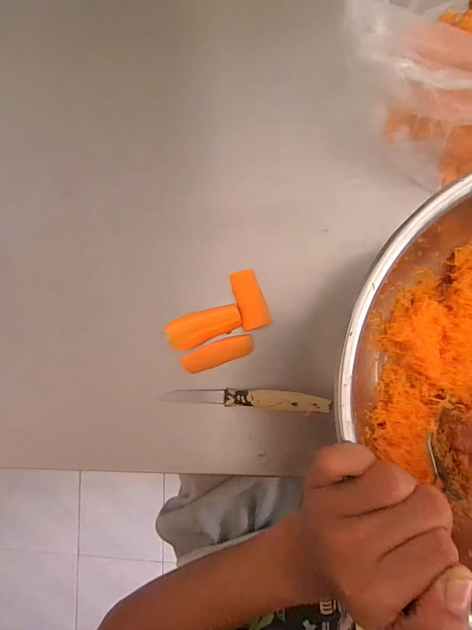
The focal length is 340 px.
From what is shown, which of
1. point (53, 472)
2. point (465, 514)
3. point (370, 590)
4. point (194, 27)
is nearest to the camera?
point (370, 590)

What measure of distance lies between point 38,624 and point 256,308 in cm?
145.3

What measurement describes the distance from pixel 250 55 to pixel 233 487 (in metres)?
1.508

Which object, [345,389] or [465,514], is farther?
[465,514]

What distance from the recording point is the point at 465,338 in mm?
280

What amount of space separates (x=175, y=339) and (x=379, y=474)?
0.645ft

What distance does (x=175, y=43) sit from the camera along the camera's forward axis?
1.315 m

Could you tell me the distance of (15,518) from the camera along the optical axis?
114.8 centimetres

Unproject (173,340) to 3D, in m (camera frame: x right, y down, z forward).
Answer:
(-0.058, 0.024, 0.311)

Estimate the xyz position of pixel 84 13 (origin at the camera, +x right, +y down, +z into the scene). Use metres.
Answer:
(-0.536, -1.067, 1.196)

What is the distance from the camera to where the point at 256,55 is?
1312 mm

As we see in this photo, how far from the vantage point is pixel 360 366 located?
29.3 cm

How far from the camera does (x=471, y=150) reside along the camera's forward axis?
0.956 ft

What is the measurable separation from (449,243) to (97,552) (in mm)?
1401

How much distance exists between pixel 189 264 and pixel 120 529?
106.9 cm

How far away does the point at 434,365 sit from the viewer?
28.4cm

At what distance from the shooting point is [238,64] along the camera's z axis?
4.344 ft

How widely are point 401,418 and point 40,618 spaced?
1458 mm

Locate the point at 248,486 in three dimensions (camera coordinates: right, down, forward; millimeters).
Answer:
(14, 200, 392)

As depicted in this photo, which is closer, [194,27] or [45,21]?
[45,21]

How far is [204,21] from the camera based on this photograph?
130.7 centimetres

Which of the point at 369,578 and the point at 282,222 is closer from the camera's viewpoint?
the point at 369,578

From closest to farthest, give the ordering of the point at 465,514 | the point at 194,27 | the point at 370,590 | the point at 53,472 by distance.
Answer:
the point at 370,590 → the point at 465,514 → the point at 53,472 → the point at 194,27
